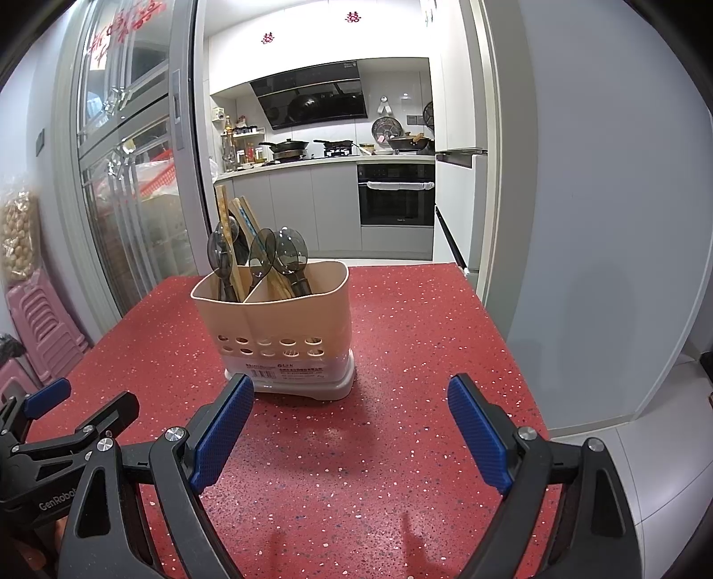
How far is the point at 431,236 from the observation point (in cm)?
190.8

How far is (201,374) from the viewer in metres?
0.330

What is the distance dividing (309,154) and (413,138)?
0.881 metres

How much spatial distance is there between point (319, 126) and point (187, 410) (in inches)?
96.74

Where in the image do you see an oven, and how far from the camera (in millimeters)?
(395, 194), 1798 millimeters

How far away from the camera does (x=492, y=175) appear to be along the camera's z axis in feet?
1.257

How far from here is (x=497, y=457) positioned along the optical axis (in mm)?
64

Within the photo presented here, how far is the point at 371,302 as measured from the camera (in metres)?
0.465

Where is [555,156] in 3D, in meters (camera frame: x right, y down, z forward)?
(0.338, -0.242, 0.305)

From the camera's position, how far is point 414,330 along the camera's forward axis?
0.388m

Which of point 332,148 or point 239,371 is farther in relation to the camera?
point 332,148

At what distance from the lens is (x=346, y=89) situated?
1.722 meters

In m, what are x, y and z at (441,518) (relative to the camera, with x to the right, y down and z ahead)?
(0.075, 0.174, 0.163)

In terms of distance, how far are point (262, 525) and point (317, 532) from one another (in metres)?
0.047

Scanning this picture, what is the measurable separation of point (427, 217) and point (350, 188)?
58.5cm

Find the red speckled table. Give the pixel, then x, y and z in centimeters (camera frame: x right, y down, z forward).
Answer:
(401, 468), at (4.7, 14.7, 21.2)

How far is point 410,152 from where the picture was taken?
173.7 centimetres

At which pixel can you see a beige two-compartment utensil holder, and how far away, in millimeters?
(276, 330), 242 millimeters

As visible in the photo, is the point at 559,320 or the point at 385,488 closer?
the point at 385,488

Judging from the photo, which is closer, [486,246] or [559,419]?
[486,246]
